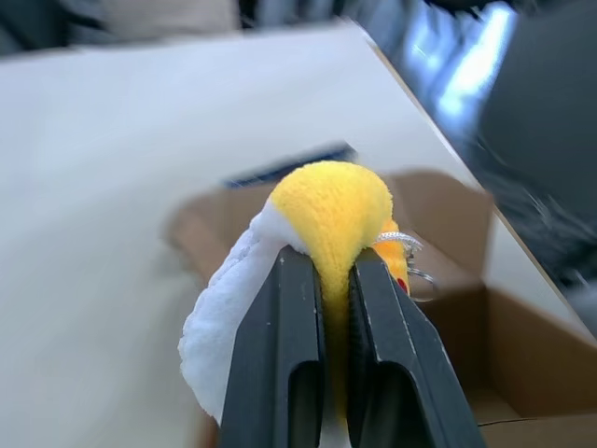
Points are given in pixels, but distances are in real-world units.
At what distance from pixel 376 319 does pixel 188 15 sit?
39.29 inches

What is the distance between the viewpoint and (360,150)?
0.358 metres

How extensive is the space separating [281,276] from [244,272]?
0.090 feet

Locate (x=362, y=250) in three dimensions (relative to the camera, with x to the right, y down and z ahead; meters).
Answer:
(0.014, 0.006, 0.084)

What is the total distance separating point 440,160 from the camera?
1.126 feet

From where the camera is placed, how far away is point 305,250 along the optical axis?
0.266 ft

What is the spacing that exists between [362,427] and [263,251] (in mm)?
47

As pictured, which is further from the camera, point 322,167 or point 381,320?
point 322,167

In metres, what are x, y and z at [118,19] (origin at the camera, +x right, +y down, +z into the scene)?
(-0.427, -0.490, 0.862)

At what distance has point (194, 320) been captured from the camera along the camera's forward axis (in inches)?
3.83

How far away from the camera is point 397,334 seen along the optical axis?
2.47 inches

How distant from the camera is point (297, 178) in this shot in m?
0.092

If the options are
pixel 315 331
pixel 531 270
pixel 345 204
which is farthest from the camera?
pixel 531 270

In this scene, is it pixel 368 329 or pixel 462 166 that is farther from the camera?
pixel 462 166

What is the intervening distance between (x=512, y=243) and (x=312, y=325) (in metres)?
0.252

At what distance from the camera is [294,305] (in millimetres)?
66

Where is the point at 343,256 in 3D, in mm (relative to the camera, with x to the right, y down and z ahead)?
(10, 7, 80)

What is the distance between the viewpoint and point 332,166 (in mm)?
94

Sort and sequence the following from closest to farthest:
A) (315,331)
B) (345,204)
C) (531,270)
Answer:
1. (315,331)
2. (345,204)
3. (531,270)

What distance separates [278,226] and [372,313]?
0.112 ft

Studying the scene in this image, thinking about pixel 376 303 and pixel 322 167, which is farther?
pixel 322 167

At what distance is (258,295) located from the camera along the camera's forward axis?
7.2cm
